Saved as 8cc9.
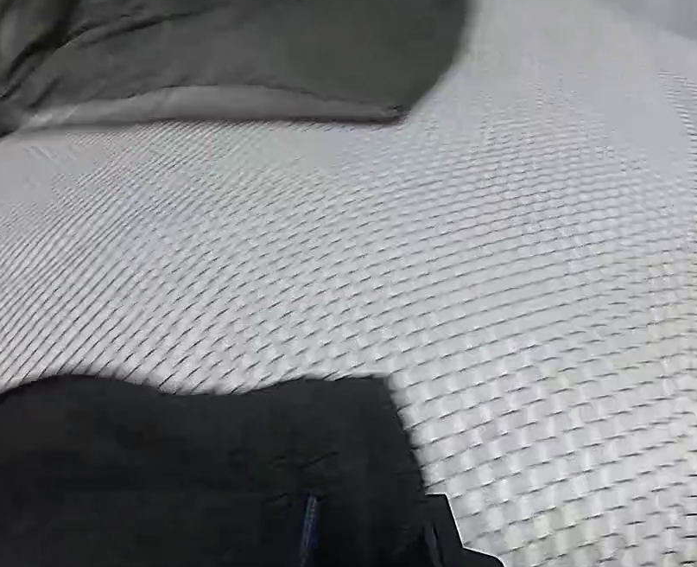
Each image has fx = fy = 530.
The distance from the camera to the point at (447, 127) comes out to 345 mm.
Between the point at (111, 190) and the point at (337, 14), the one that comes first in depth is the point at (111, 190).
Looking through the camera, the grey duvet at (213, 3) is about 545 mm away.
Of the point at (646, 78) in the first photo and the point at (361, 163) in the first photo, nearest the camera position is the point at (361, 163) in the first photo.
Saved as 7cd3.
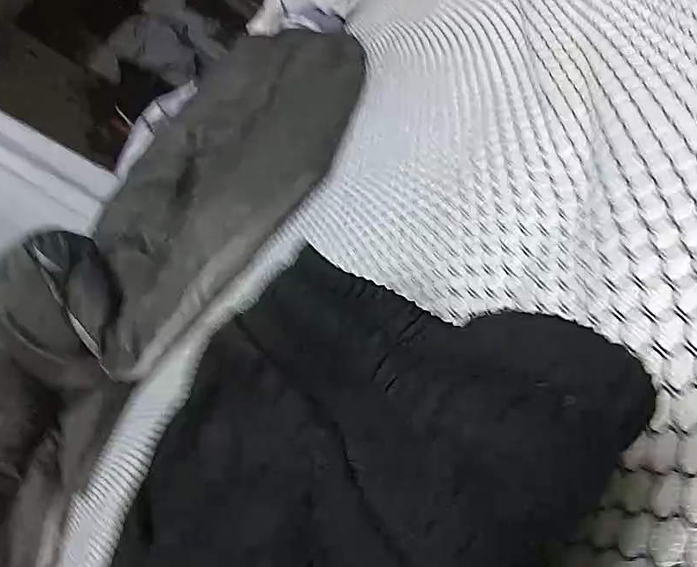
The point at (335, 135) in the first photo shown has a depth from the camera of 347 mm.
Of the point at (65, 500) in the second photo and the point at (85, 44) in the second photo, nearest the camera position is the point at (65, 500) in the second photo.
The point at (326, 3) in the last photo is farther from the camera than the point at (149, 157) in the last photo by 153 mm.
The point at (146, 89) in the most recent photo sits 3586 mm from the camera.
